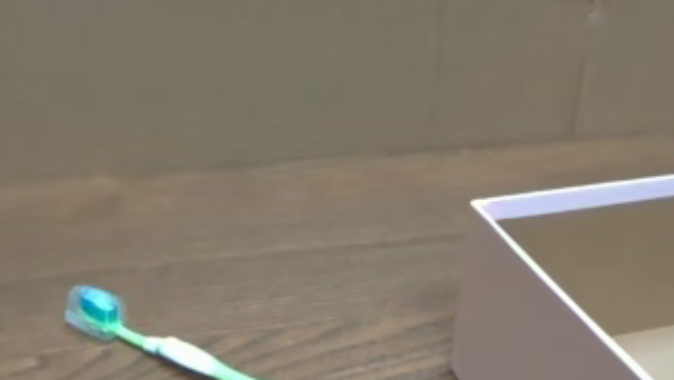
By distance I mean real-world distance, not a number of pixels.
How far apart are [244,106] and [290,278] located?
0.20 meters

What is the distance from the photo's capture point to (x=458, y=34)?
60.9cm

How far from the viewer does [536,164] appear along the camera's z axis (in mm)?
624

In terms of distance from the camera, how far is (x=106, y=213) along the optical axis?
53.4cm

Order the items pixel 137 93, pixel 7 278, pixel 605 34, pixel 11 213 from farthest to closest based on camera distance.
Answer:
pixel 605 34, pixel 137 93, pixel 11 213, pixel 7 278

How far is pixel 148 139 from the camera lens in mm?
593

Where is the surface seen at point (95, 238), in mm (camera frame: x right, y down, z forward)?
(-179, 36, 499)

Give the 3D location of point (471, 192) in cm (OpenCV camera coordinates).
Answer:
(11.2, 0.2, 57.3)

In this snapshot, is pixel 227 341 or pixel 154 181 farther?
pixel 154 181

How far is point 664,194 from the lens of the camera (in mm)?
355

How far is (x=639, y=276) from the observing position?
378mm

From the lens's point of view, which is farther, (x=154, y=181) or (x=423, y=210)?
(x=154, y=181)

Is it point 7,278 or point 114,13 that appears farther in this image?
point 114,13

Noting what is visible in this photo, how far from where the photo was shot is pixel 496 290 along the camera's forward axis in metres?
0.31

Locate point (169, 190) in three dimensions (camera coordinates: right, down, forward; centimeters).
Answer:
(-14.2, 0.0, 57.4)

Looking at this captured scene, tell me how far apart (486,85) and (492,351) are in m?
0.36

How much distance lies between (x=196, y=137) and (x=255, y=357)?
27.4cm

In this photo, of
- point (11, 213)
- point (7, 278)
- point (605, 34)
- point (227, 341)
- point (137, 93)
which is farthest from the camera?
point (605, 34)

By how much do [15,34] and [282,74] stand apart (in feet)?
0.70

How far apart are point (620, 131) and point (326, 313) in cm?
41.7

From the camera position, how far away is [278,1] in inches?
22.29

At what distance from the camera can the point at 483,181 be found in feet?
1.94

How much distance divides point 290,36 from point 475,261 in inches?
12.47
